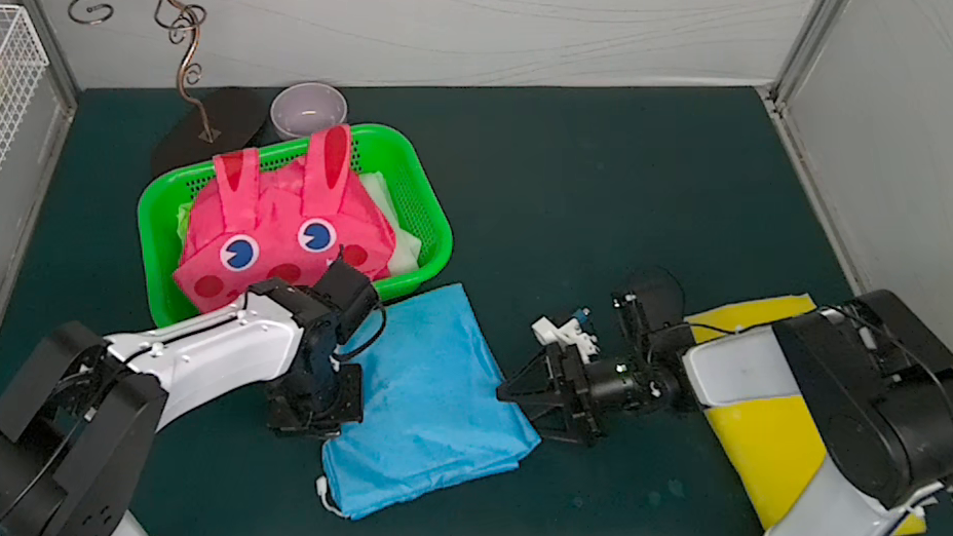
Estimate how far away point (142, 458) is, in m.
0.476
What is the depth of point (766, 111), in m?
1.231
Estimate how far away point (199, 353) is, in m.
0.538
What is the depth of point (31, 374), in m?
0.481
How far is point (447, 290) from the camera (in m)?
0.964
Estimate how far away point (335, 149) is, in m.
1.033
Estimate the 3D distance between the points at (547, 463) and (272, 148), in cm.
52.8
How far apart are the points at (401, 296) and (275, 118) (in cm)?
34.2
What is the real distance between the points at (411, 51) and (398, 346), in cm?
50.0
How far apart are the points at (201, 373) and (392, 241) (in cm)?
46.4
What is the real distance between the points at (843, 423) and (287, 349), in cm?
41.5
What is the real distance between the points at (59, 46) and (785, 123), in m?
1.186
